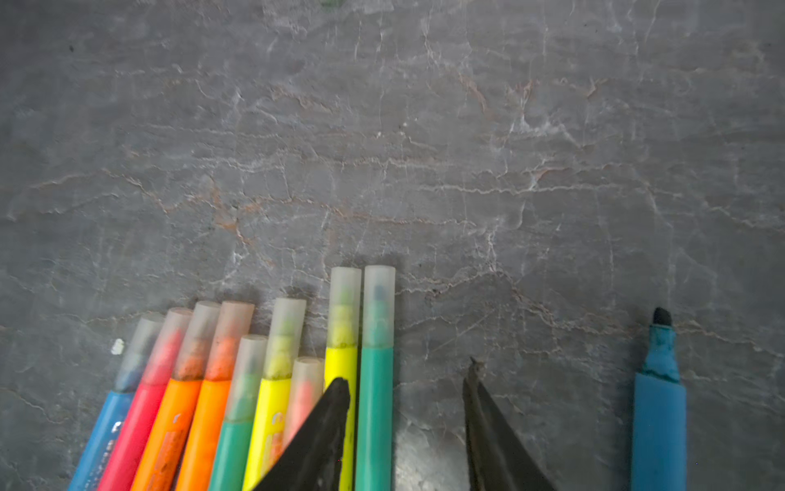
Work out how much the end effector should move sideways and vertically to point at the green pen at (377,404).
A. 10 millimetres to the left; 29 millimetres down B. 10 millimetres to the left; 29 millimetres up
A
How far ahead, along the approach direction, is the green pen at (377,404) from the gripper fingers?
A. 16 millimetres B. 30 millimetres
A
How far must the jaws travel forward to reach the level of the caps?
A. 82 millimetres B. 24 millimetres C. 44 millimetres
C
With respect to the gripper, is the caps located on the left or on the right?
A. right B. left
B
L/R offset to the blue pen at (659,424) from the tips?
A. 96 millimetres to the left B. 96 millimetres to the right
B
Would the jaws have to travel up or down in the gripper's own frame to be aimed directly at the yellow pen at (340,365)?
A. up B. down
B
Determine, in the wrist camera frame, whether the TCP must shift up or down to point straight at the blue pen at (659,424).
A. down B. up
A
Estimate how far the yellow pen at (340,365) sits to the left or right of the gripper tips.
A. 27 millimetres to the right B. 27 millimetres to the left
B
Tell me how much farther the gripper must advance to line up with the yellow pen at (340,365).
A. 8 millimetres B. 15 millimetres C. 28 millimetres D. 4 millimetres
C
